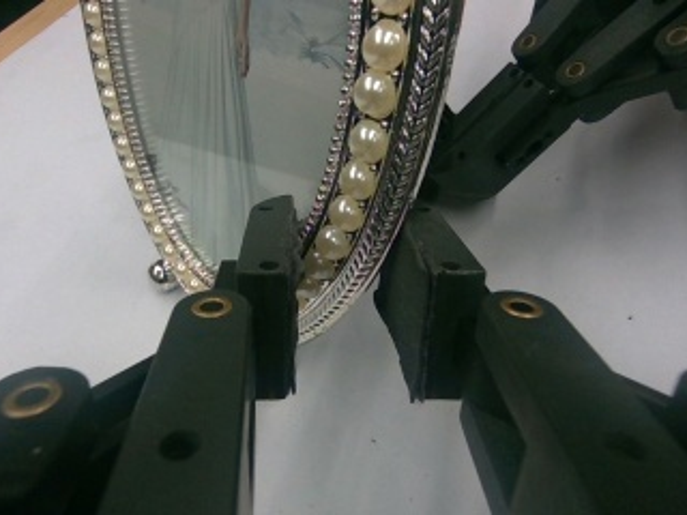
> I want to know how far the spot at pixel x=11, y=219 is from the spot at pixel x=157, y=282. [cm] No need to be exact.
roughly 10 centimeters
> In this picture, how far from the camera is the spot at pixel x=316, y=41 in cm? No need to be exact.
Somewhere near 10 centimeters.
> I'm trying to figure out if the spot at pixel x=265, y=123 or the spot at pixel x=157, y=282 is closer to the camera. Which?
Should be the spot at pixel x=265, y=123.
